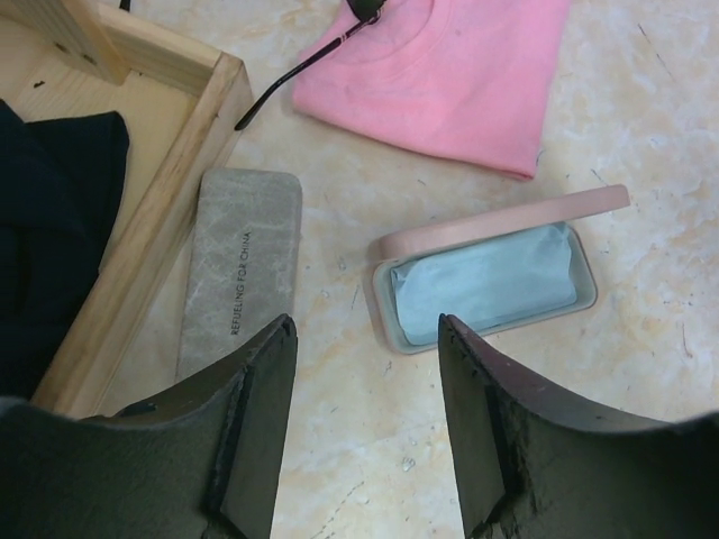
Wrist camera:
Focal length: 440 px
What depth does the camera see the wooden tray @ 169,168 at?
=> 27.1 centimeters
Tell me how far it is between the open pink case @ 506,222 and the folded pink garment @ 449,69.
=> 16.0 centimeters
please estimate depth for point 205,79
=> 30.4 centimeters
